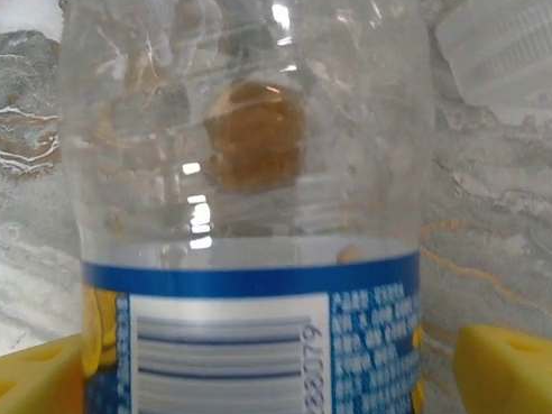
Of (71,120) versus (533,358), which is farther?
(71,120)

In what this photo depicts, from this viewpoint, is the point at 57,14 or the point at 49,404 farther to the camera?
the point at 57,14

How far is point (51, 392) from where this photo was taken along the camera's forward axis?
7.3cm

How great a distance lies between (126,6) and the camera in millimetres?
111

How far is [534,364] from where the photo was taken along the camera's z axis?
0.238 feet

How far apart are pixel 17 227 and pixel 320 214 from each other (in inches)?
3.03

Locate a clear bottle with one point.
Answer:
(249,251)

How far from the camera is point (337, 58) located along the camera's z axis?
0.363 feet

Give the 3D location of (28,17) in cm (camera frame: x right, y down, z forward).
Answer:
(-6.5, -4.9, 11.1)

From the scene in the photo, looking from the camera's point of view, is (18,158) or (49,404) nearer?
(49,404)

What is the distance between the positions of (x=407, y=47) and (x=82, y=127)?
8.6 cm

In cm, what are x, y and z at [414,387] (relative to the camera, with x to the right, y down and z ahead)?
(2.0, 2.6, 6.3)

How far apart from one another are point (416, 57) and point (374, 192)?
0.120ft

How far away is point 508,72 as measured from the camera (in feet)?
0.256

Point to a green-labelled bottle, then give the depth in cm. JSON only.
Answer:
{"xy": [546, 27], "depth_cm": 7.1}

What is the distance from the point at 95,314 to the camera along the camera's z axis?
5.9 cm

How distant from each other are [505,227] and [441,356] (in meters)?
0.036

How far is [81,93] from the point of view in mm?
111

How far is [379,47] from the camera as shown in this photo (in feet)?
0.363
